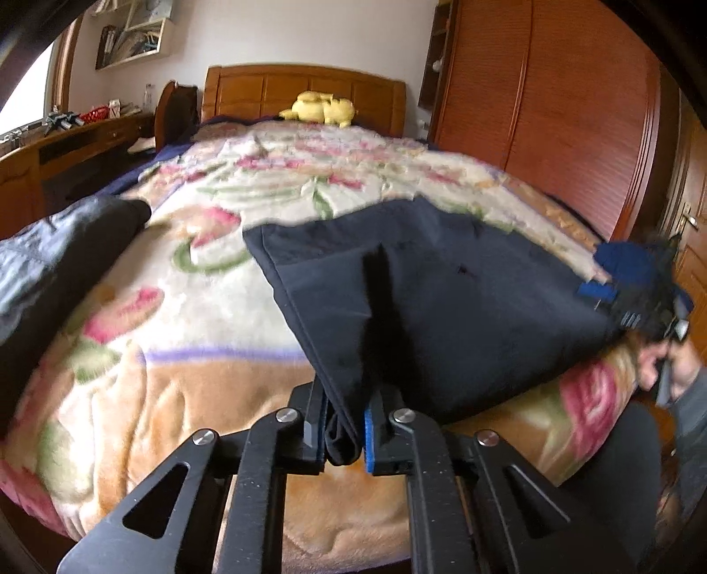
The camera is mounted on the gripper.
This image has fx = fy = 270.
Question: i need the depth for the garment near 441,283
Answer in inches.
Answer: The distance from the camera to the garment near 441,283 comes out to 8.5 inches.

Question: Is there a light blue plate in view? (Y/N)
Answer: N.

